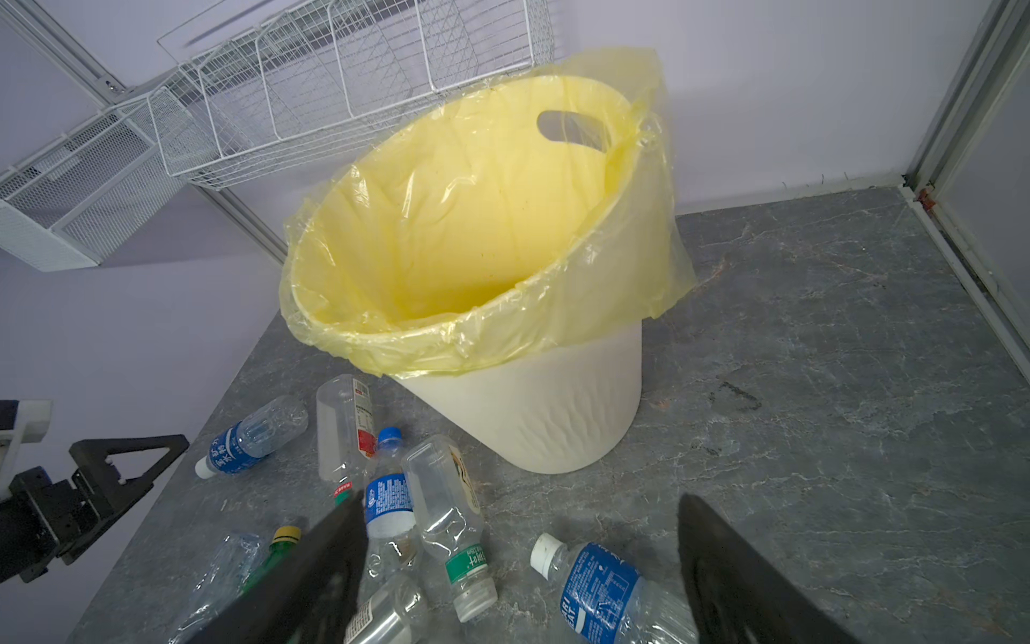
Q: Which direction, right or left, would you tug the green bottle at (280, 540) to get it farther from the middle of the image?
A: left
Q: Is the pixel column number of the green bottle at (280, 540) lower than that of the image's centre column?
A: yes
